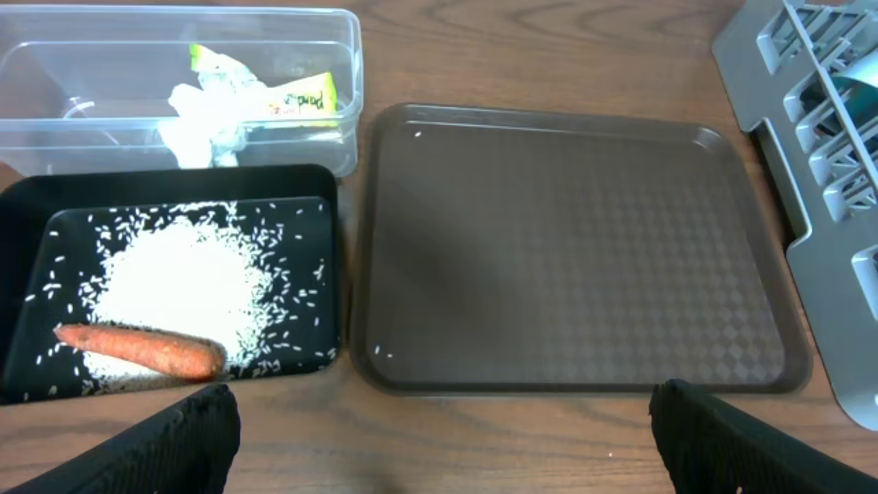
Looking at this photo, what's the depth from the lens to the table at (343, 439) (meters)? 0.343 meters
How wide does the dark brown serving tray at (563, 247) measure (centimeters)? 41.2 centimeters
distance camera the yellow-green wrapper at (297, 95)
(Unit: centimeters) 46.0 centimeters
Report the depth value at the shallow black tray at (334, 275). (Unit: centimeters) 39.5 centimeters
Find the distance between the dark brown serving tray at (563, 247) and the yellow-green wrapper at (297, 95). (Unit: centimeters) 31.2 centimeters
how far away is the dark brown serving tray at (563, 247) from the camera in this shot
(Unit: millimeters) 431 millimeters
